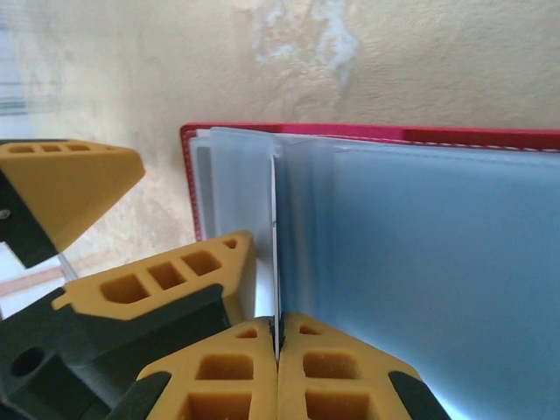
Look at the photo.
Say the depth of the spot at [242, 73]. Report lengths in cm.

12.2 cm

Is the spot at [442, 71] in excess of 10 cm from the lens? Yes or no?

no

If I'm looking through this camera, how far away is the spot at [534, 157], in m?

0.063 m

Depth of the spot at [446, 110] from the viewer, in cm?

7.5 cm

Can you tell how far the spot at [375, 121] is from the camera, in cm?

8.9 cm

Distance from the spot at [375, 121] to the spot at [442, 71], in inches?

0.8 in

